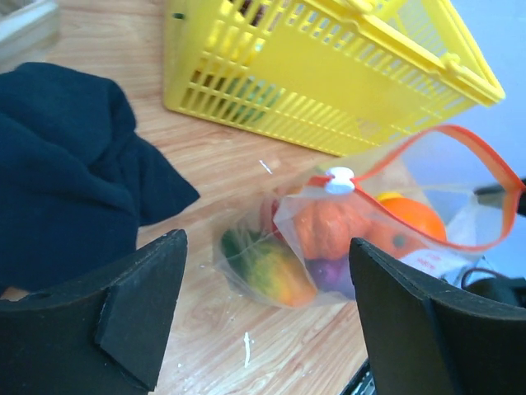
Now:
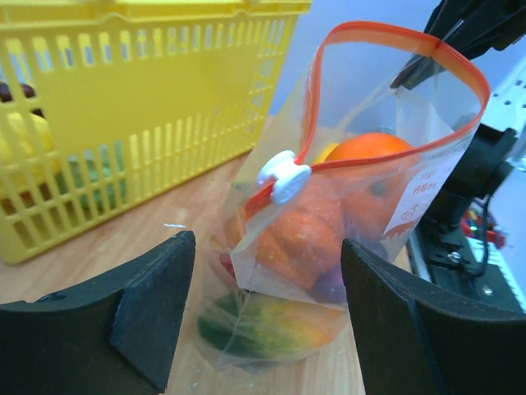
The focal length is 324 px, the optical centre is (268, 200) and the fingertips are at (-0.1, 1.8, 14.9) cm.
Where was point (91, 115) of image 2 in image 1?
[285, 64]
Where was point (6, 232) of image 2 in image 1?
[180, 89]
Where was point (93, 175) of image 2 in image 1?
[251, 96]
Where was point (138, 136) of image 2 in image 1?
[297, 95]
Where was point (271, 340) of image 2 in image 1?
[259, 274]
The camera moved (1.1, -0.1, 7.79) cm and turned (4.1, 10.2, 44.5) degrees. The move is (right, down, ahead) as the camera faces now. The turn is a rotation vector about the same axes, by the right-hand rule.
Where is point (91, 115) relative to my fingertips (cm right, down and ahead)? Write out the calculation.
Match in image 1: (285, 64)
Lens distortion: small
Corrected for the turn = (285, 64) rotated by (-4.1, -10.2, -44.5) degrees = (140, 133)
Parallax in x = 140 - 91 = 49 px
Pixels from centre = 140 - 268 = -128 px
Depth = (focal length · move right - pixels from centre · move ahead) / parallax = (324 · 1.1 - (-128) · 7.79) / 49 = (356.4 - (-997.12)) / 49 = 1353.52 / 49 = 27.6 cm
Right of the camera = (x - centre x) · depth / focal length = (91 - 268) · 27.6 / 324 = -15.1 cm
Down from the camera = (y - centre y) · depth / focal length = (115 - 200) · 27.6 / 324 = -7.2 cm
From the fingertips = (right, down, depth) - fingertips = (-15.1, -7.2, 27.6) - (-0.1, 1.8, 14.9) = (-15.0, -9.0, 12.7) cm
Is that point where the fingertips would close? no
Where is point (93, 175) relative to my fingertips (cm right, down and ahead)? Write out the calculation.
Match in image 1: (251, 96)
Lens distortion: small
Corrected for the turn = (251, 96) rotated by (-4.1, -10.2, -44.5) degrees = (136, 179)
Parallax in x = 136 - 93 = 43 px
Pixels from centre = 136 - 268 = -132 px
Depth = (focal length · move right - pixels from centre · move ahead) / parallax = (324 · 1.1 - (-132) · 7.79) / 43 = (356.4 - (-1028.28)) / 43 = 1384.68 / 43 = 32.2 cm
Right of the camera ≈ -17.5 cm
Down from the camera ≈ -2.6 cm
From the fingertips = (right, down, depth) - fingertips = (-17.5, -2.6, 32.2) - (-0.1, 1.8, 14.9) = (-17.4, -4.4, 17.3) cm
Is that point where the fingertips would close? no
